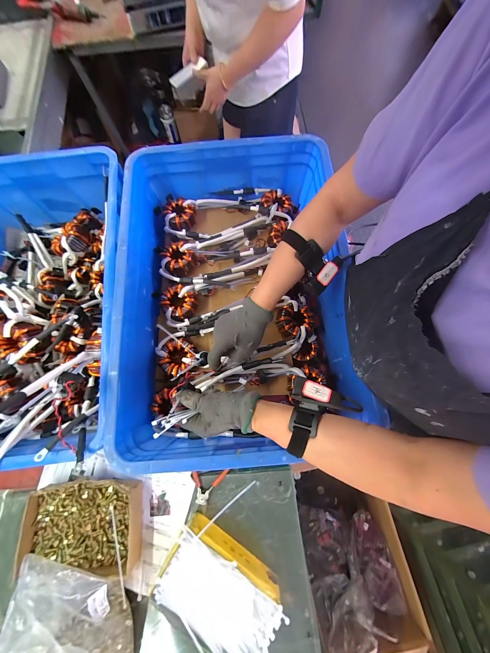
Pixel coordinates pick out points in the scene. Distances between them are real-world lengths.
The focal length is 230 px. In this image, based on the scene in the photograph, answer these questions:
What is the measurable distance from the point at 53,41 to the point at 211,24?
0.783 metres

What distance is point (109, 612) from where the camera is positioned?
15.93 inches

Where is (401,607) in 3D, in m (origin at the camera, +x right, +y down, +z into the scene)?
(0.548, 0.989, 0.803)

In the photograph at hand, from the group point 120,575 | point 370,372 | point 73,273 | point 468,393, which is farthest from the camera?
point 73,273

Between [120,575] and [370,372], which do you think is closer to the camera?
[370,372]

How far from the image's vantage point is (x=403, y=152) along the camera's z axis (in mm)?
227

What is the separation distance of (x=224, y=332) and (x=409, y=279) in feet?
0.823

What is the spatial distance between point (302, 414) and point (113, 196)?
0.533 m

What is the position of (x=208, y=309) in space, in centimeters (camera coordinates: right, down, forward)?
(-8.8, -4.2, 55.1)

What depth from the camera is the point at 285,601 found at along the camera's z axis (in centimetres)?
43.2

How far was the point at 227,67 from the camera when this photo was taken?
698 mm

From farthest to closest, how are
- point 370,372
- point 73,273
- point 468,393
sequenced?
point 73,273
point 370,372
point 468,393

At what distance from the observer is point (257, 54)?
0.686 metres

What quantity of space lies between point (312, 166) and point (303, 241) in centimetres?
30.4

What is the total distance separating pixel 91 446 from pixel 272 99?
1186mm

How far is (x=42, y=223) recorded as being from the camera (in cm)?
64.8

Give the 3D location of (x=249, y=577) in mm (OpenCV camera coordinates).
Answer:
(9, 443, 403)

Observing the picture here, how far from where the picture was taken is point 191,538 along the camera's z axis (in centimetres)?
41.1

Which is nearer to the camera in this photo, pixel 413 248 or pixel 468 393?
pixel 468 393

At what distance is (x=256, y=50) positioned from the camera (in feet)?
2.202

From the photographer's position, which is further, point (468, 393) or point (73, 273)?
point (73, 273)

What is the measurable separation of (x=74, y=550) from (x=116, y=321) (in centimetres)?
46.4

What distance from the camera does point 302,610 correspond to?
1.417 feet
